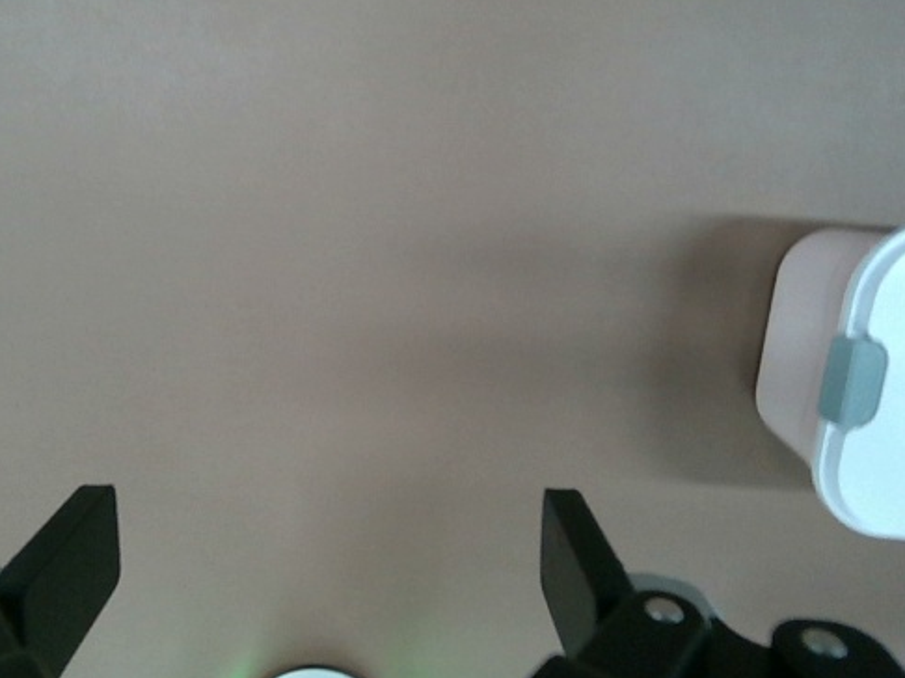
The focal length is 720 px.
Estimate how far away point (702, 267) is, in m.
0.650
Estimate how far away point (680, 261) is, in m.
0.649
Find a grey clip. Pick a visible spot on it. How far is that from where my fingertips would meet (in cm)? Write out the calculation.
Where the fingertips would meet: at (329, 528), depth ≈ 16.4 cm
Grey clip: at (853, 379), depth ≈ 50.1 cm
Ahead = object depth − fingertip depth = 50.1 − 16.4 = 33.7 cm
Right of the fingertips ≈ 34.6 cm
Down from the fingertips ≈ 2.4 cm
Distance = √(ahead² + right² + down²) = √(33.7² + 34.6² + 2.4²) = 48.4 cm
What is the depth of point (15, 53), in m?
0.604
